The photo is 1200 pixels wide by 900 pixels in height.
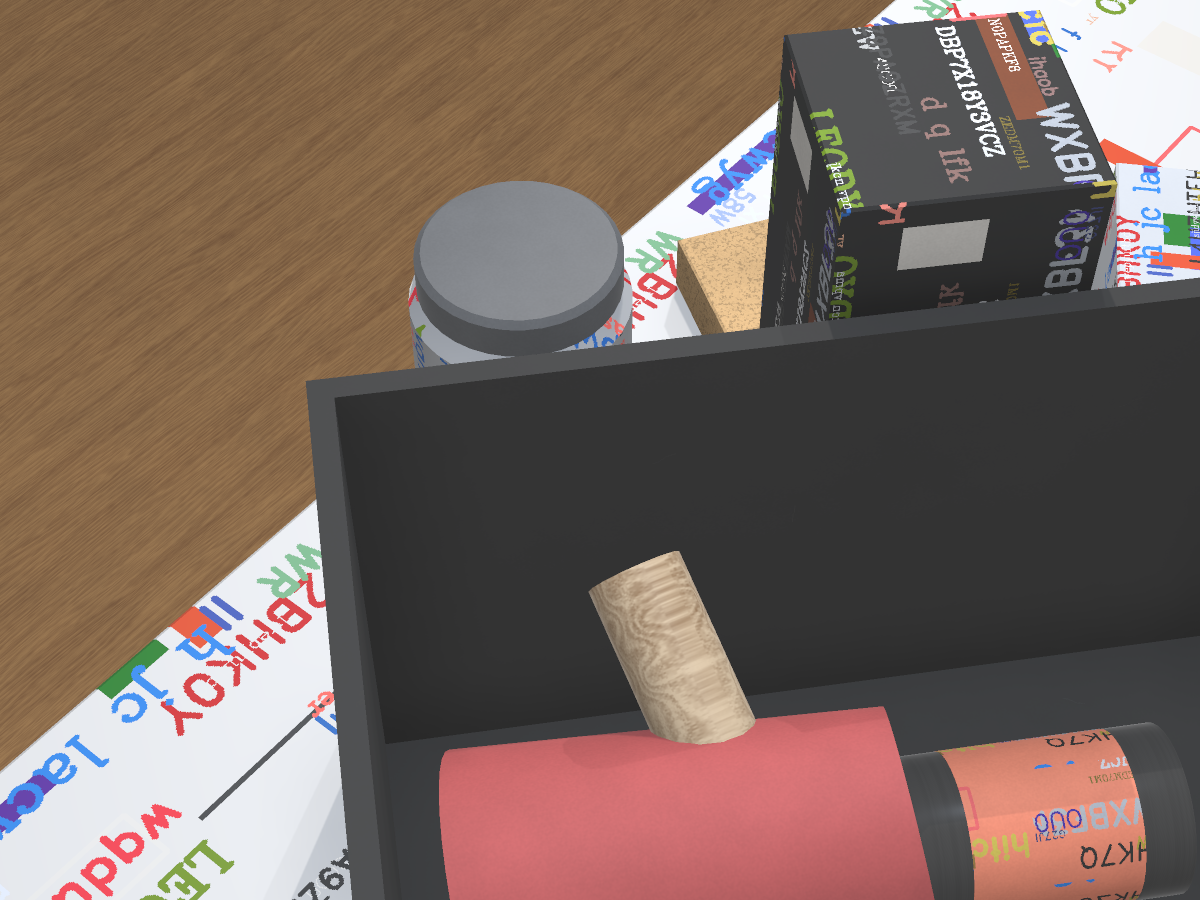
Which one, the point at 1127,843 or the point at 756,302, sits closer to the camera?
the point at 1127,843

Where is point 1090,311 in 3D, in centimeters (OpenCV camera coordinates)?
(13.1, -3.7, 56.3)

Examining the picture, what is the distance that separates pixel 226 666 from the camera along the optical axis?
69.5 cm

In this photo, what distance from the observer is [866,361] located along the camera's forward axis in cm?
56.5

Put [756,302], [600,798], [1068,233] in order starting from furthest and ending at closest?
[756,302]
[1068,233]
[600,798]

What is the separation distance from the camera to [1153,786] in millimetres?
603

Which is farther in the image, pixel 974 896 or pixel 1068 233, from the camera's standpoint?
pixel 974 896

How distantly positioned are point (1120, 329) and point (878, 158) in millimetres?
82

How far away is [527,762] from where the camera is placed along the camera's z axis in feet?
1.683

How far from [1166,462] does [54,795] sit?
357 mm

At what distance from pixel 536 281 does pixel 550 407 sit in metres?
0.059

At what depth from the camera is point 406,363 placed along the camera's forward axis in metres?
2.003

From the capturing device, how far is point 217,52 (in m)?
2.295

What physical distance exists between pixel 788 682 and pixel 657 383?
0.160 metres

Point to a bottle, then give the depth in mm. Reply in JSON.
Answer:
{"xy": [1056, 817], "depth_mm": 598}

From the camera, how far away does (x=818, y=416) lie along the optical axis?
57.9 cm

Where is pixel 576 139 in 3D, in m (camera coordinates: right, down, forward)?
(-0.025, -0.324, 2.205)

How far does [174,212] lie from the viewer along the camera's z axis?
213.5cm
